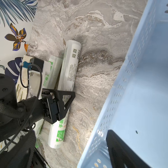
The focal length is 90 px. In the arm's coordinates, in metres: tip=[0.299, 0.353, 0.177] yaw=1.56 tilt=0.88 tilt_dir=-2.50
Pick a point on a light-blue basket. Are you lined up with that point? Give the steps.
Light-blue basket: pixel (159, 72)
Spot straight below the gripper: (104, 121)
Error right in the image ≈ 0.093 m
Error up in the image ≈ 0.086 m
Image right, in the arm's axes = (cos(yaw), sin(yaw)) = (cos(1.56), sin(1.56)) = (0.011, 1.000)
Image up, in the arm's axes = (-sin(yaw), cos(yaw)) = (-1.000, 0.011)
Move = error right * image right + error up * image up = 0.093 * (0.011, 1.000) + 0.086 * (-1.000, 0.011) = (-0.085, 0.094) m
Goal = tip + move = (0.299, 0.353) + (-0.085, 0.094) = (0.214, 0.447) m
Length of the move = sqrt((-0.085)^2 + 0.094^2) = 0.127 m
Lined up (within 0.02 m)? 0.127 >= 0.02, so no
